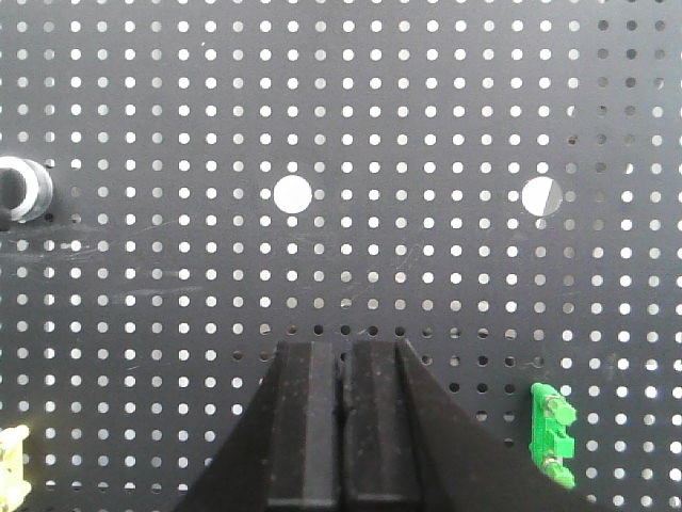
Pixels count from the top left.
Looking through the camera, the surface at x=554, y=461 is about 28.4 centimeters away.
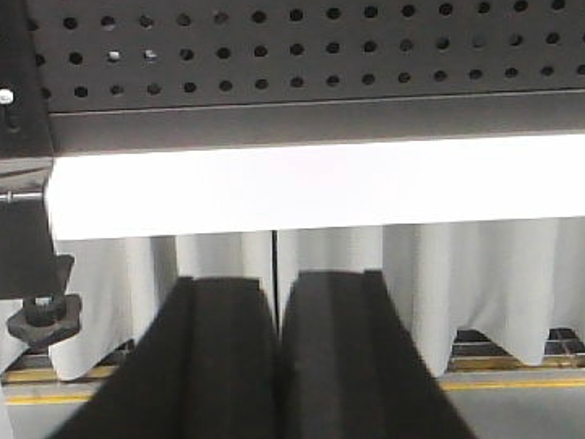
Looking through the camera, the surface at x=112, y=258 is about 129.8 centimeters away.
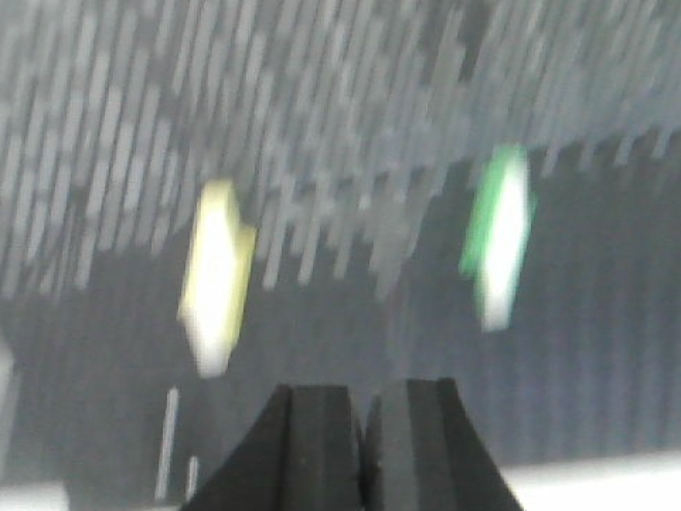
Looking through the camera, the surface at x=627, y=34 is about 29.7 centimeters away.
